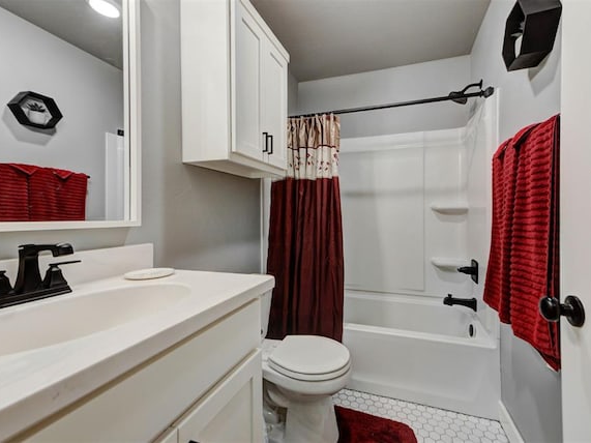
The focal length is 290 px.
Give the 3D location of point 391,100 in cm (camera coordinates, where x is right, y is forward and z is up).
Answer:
(82, 247, 102)

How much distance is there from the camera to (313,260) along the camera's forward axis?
1.92m

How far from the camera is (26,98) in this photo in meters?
0.75

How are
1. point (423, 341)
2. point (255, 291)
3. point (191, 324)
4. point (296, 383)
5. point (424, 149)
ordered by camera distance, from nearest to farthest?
point (191, 324), point (255, 291), point (296, 383), point (423, 341), point (424, 149)

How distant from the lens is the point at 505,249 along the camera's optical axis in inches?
46.3

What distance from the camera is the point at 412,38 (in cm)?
205

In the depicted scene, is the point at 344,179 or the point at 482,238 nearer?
the point at 482,238

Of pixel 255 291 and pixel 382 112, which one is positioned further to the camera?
pixel 382 112

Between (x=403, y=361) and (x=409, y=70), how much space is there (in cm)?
222

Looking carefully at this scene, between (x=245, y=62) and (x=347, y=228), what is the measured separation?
164 centimetres

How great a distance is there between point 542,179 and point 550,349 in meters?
0.52

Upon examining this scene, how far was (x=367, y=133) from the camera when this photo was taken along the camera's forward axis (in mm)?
2540

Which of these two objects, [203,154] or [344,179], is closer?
[203,154]

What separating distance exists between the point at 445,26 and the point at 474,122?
25.7 inches

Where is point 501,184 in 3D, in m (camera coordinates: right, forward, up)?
(0.92, 1.32, 0.17)

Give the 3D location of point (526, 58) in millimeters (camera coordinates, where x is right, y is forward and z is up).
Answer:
(870, 1108, 615)

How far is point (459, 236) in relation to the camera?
227 centimetres

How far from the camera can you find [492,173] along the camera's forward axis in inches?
62.0

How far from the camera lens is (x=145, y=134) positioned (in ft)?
3.72

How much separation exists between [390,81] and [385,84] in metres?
0.05

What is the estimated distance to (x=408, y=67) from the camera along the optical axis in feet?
7.94

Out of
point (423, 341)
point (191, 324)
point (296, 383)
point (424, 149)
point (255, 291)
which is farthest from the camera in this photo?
point (424, 149)

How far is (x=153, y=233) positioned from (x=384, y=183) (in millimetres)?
1892
